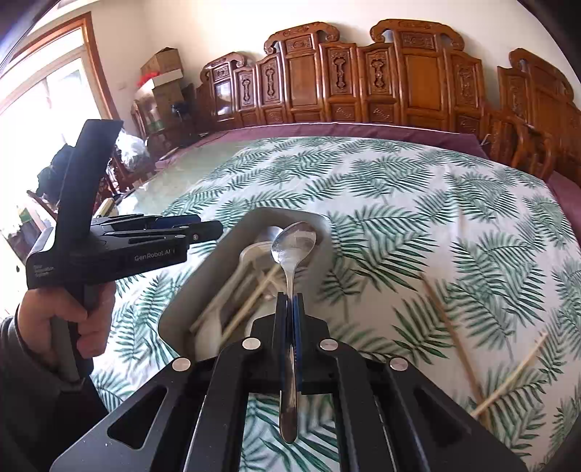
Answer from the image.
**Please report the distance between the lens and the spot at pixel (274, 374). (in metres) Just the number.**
0.069

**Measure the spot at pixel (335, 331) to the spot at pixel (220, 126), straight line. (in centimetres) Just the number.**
185.9

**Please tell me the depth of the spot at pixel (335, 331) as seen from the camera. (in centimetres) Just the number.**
21.0

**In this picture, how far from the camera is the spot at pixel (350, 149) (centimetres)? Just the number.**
51.6

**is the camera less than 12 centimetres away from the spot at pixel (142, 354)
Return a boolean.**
False

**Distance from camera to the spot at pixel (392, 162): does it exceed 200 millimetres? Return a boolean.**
True

